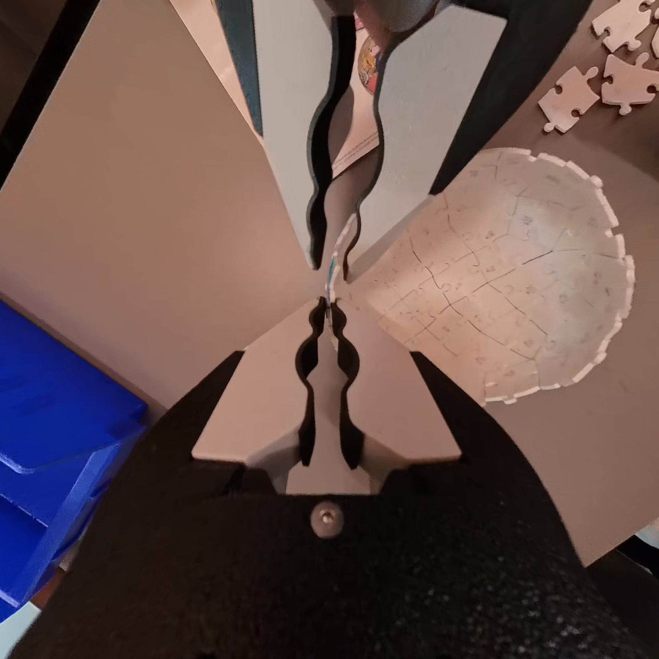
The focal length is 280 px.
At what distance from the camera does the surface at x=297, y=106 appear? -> 90 mm
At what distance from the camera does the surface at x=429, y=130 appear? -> 81 mm
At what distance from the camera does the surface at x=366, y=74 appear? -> 191 mm
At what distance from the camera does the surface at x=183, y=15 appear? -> 197 mm
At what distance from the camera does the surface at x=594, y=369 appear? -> 208 mm
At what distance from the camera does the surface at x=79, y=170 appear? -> 222 mm
